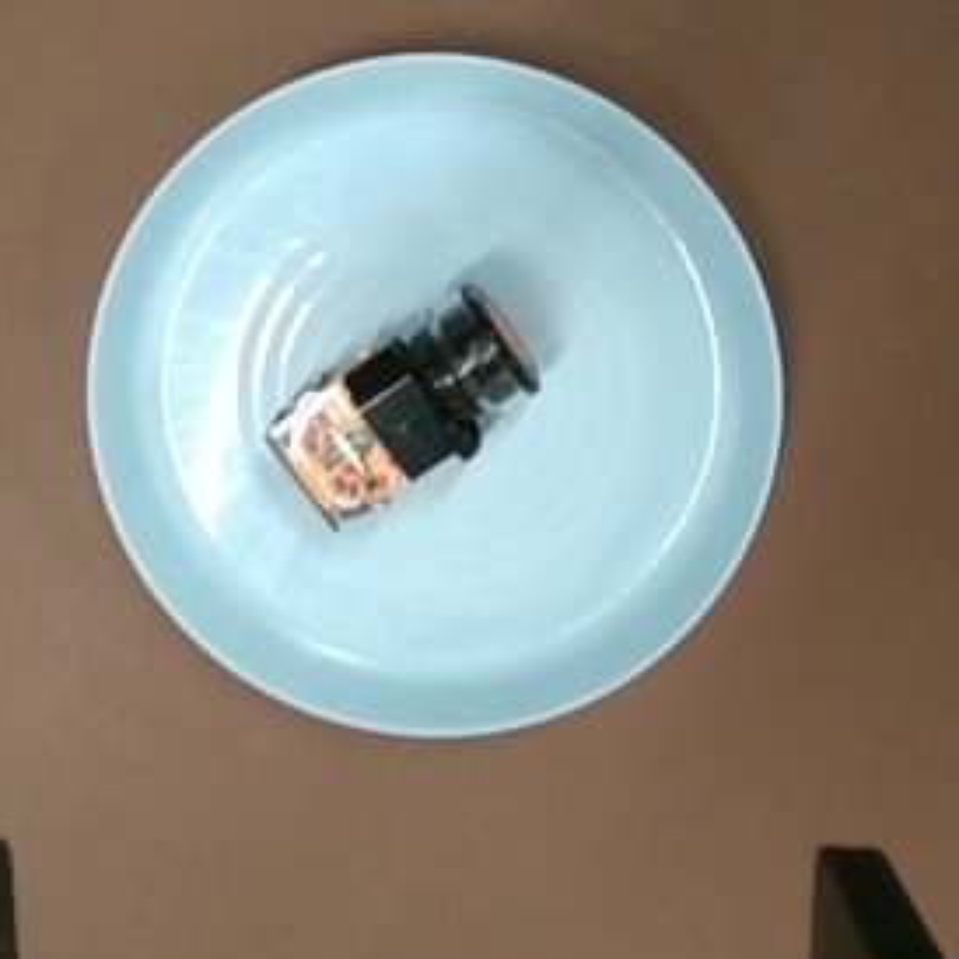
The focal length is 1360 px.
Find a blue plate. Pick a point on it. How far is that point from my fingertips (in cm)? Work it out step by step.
Where the fingertips would meet: at (415, 920), depth ≈ 16.4 cm
Blue plate: at (540, 568), depth ≈ 38.7 cm
Ahead = object depth - fingertip depth = 38.7 - 16.4 = 22.3 cm
Right of the fingertips ≈ 2.2 cm
Down from the fingertips ≈ -1.6 cm
Total distance = √(ahead² + right² + down²) = √(22.3² + 2.2² + (-1.6)²) = 22.5 cm
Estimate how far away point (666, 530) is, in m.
0.382
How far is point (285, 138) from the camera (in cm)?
35.5
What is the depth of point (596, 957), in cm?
41.7
